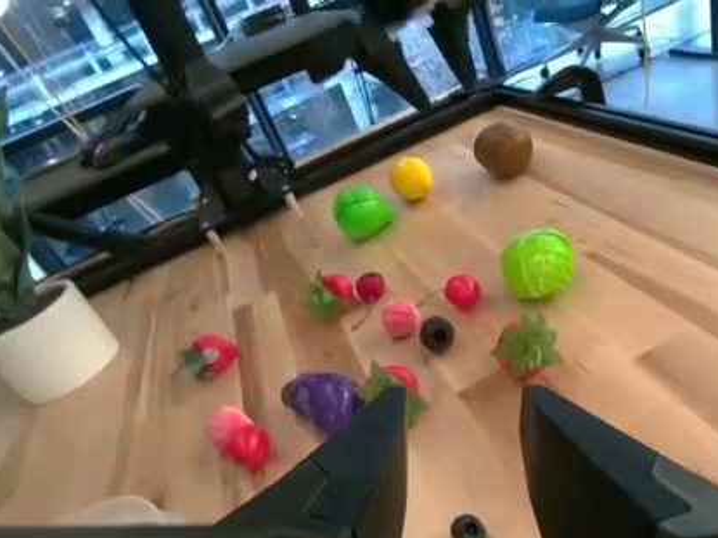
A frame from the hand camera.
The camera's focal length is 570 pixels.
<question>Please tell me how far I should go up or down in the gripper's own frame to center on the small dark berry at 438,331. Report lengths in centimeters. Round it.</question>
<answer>Shift 8 cm down.</answer>
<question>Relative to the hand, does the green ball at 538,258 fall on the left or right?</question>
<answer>Right, that's it.</answer>
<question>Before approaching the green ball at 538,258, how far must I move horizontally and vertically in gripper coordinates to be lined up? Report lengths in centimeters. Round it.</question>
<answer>It's 7 cm right and 4 cm down.</answer>
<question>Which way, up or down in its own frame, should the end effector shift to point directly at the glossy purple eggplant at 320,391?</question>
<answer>Go down.</answer>
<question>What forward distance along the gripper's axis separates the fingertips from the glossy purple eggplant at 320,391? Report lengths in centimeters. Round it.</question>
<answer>20 cm forward.</answer>
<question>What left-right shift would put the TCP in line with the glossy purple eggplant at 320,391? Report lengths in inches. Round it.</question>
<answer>Maybe 3 in left.</answer>
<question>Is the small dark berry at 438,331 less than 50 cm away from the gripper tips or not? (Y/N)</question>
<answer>Y</answer>
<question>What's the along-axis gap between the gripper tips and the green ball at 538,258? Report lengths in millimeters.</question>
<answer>It's 256 mm.</answer>
